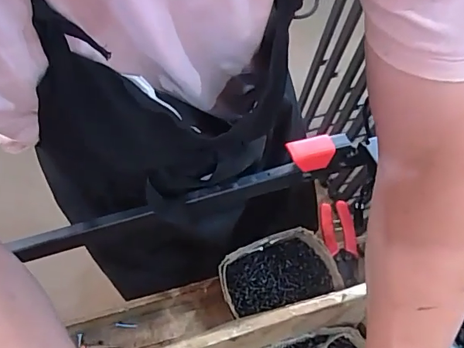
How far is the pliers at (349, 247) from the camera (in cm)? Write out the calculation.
Edge pixels: (335, 202), (351, 286)
True span across the view ≈ 13.8 cm
Span in the image = √((351 - 335)² + (286 - 202)²) = 86 px
Focal length ≈ 460 px
Distance = focal length × true span / span in the image = 460 × 13.8 / 86 = 73.8 cm
